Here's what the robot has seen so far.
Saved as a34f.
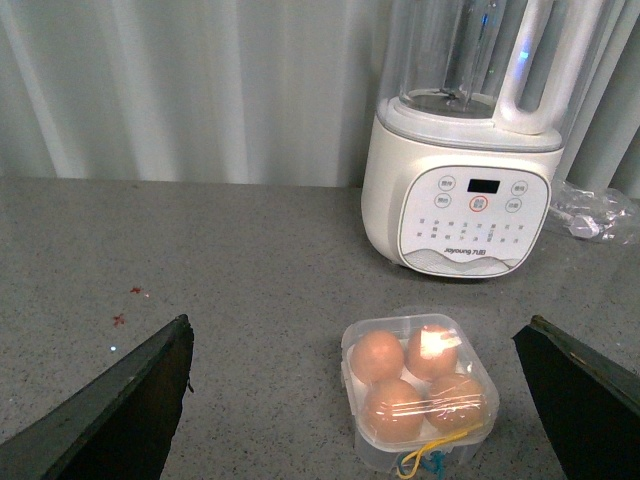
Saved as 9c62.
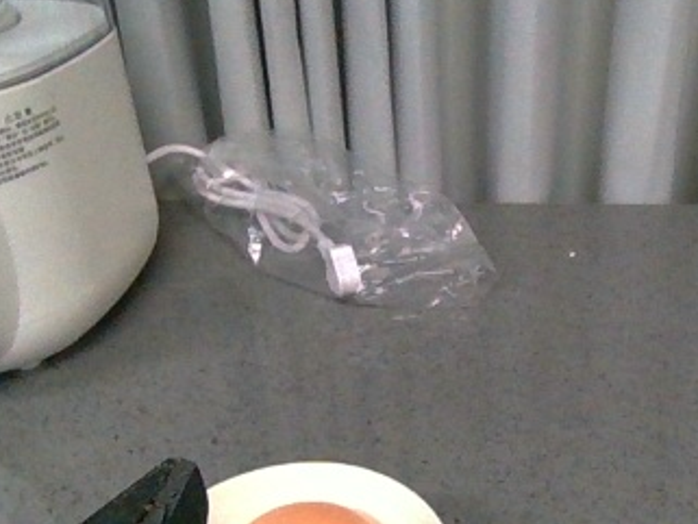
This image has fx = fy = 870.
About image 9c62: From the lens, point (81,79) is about 0.493m away.
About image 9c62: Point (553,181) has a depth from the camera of 0.725m.
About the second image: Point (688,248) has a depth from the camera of 0.599m.
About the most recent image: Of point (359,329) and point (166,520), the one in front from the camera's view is point (166,520).
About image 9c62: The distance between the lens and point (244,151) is 0.672m.
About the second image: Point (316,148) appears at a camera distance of 0.671m.
